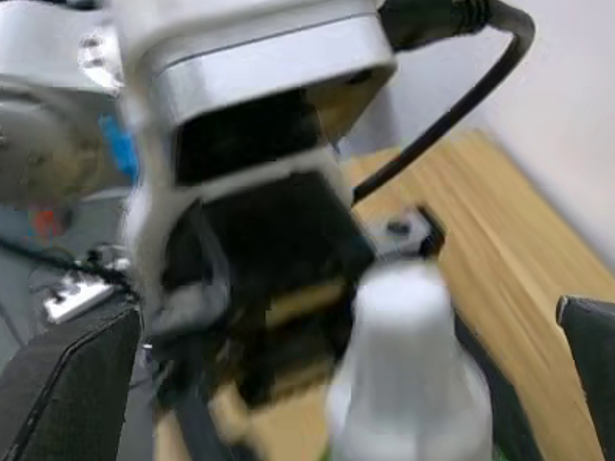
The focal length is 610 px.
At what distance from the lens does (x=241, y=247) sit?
12.6 centimetres

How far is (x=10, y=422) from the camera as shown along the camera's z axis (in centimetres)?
6.4

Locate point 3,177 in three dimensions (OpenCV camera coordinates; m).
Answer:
(-0.105, -0.018, 0.209)

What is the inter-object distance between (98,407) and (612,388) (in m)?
0.072

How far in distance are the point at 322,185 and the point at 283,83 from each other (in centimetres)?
4.5

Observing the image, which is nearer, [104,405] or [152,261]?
[104,405]

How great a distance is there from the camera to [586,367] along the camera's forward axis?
93 mm

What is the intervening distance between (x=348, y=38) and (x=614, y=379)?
6.7cm

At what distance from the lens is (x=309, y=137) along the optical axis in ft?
0.420

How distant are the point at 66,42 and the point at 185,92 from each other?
0.124m

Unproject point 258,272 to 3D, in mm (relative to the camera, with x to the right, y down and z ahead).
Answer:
(-10, 9, 123)

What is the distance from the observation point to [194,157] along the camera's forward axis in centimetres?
11.7

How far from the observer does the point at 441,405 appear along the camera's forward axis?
0.090 meters

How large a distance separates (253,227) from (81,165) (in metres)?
0.105

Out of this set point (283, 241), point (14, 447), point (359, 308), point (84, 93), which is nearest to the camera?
point (14, 447)

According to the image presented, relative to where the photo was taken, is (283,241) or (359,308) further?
(283,241)

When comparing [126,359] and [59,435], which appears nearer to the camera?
[59,435]

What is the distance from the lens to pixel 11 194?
0.710ft

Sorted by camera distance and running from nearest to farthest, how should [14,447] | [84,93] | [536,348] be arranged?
[14,447]
[84,93]
[536,348]

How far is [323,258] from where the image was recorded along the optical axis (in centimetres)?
12.7

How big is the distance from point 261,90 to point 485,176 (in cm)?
39.2

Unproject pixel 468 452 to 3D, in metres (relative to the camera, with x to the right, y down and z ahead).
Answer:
(0.025, 0.034, 0.092)

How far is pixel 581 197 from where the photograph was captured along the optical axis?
0.428 meters
